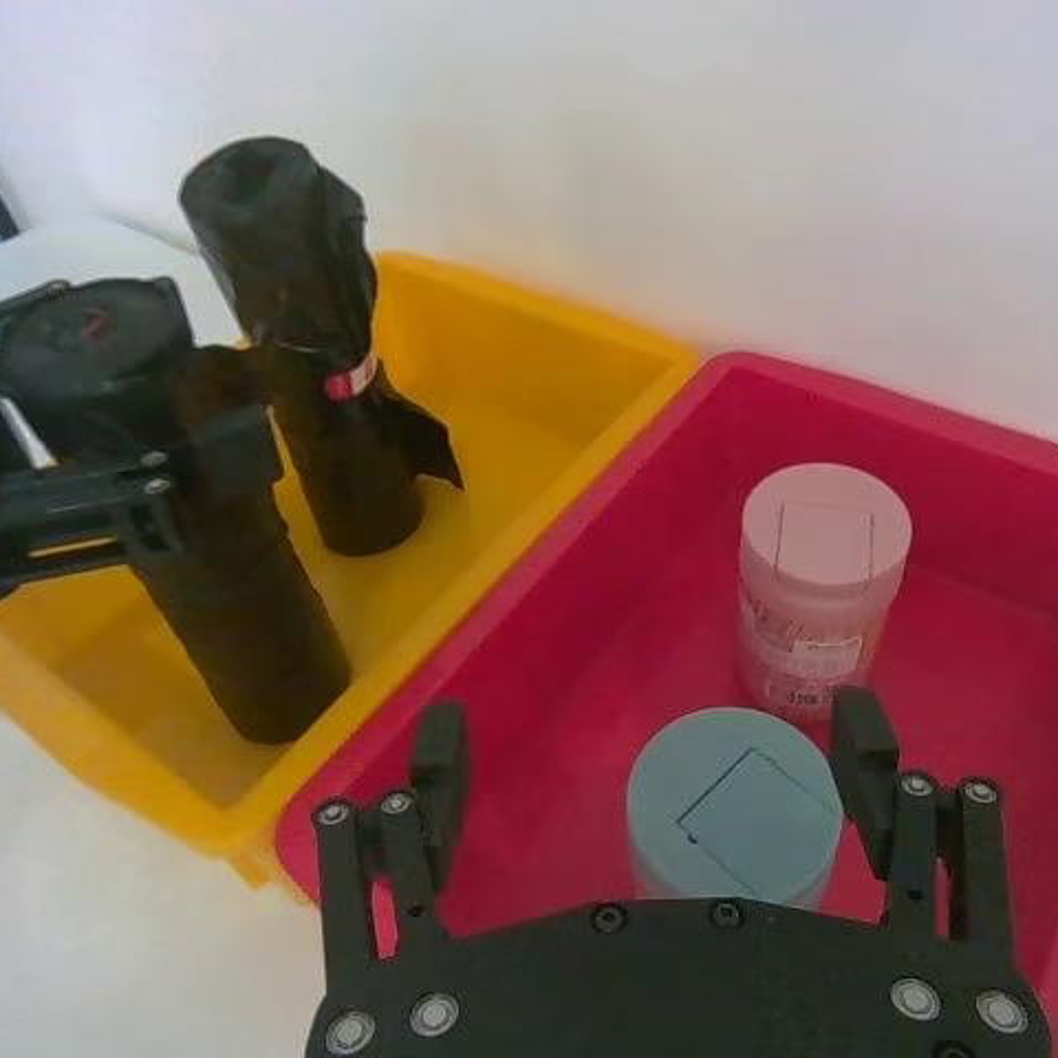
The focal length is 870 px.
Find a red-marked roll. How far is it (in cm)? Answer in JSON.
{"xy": [322, 333], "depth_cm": 28.7}
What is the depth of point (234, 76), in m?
0.429
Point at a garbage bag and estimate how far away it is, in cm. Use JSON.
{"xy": [236, 607], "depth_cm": 25.3}
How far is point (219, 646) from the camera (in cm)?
26.3
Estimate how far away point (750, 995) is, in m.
0.099
